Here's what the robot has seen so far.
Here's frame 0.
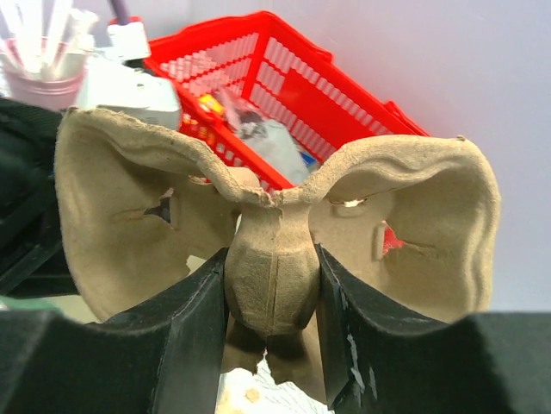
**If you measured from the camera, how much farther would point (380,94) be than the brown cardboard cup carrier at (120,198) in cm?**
49.0 cm.

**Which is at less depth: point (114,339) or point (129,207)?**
Point (114,339).

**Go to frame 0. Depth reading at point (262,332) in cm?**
12.4 cm.

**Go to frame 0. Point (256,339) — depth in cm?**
13.4 cm.

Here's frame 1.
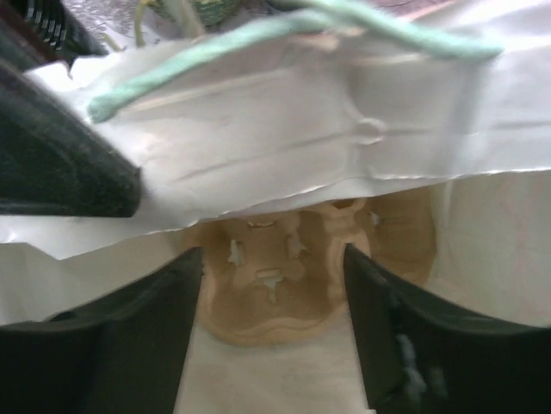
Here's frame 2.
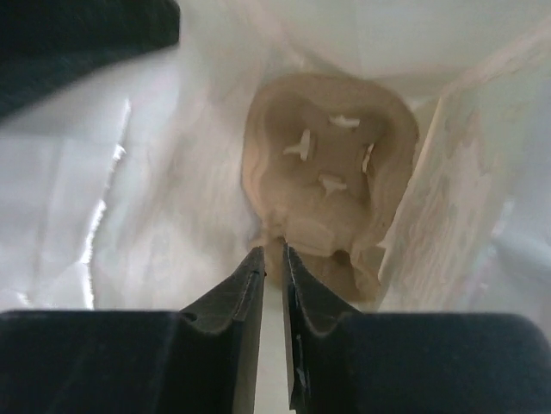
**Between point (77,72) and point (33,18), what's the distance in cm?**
1.3 cm.

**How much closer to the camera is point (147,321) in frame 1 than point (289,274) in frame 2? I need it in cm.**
2.2 cm.

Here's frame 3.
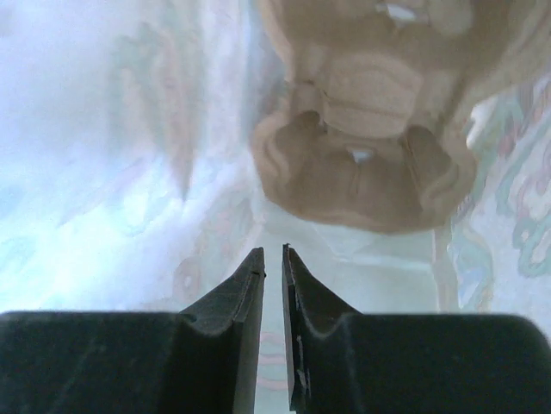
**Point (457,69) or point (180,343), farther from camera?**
Point (457,69).

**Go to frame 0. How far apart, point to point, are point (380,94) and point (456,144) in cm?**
57.4 cm.

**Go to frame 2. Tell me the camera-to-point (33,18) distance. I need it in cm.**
6.8 cm.

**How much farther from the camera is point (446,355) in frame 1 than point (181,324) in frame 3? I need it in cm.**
2.1 cm.

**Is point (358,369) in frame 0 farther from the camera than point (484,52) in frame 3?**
No.

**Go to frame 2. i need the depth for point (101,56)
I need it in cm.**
8.2 cm.

